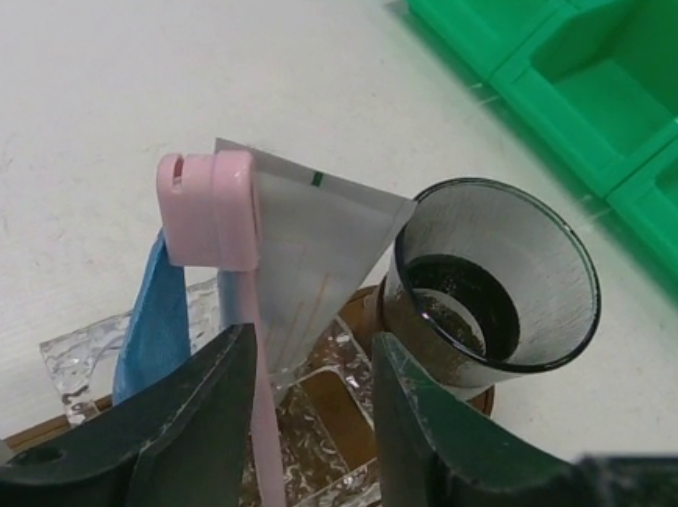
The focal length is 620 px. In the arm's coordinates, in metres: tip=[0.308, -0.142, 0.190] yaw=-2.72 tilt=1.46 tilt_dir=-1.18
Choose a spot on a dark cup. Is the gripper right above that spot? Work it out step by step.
Dark cup: at (499, 289)
Spot straight below the gripper: (271, 422)
Error right in the image ≈ 0.102 m
Error up in the image ≈ 0.078 m
Image right, in the arm's axes = (cos(yaw), sin(yaw)) = (cos(-2.72), sin(-2.72)) = (-0.912, -0.409)
Image up, in the arm's axes = (-sin(yaw), cos(yaw)) = (0.409, -0.912)
Move = error right · image right + error up · image up = 0.102 · (-0.912, -0.409) + 0.078 · (0.409, -0.912) = (-0.061, -0.113) m
Target = tip + move = (0.308, -0.142) + (-0.061, -0.113) = (0.247, -0.255) m
Distance to move = √((-0.061)² + (-0.113)²) = 0.128 m
Lined up (within 0.02 m)? 0.128 ≥ 0.02, so no
